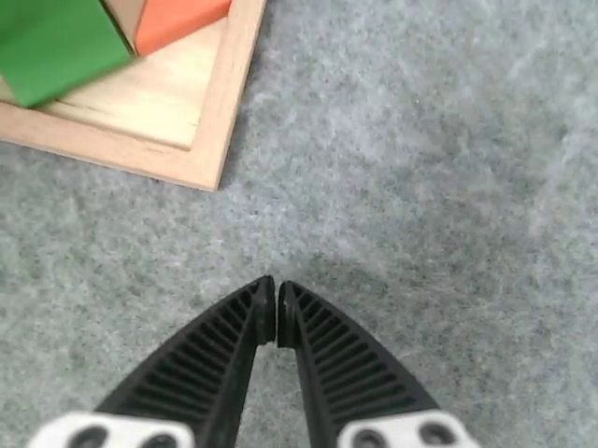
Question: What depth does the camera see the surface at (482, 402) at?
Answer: 5.9 inches, roughly.

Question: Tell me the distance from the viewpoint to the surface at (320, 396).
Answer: 3.4 inches or so.

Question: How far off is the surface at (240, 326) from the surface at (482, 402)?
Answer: 3.8 inches or so.

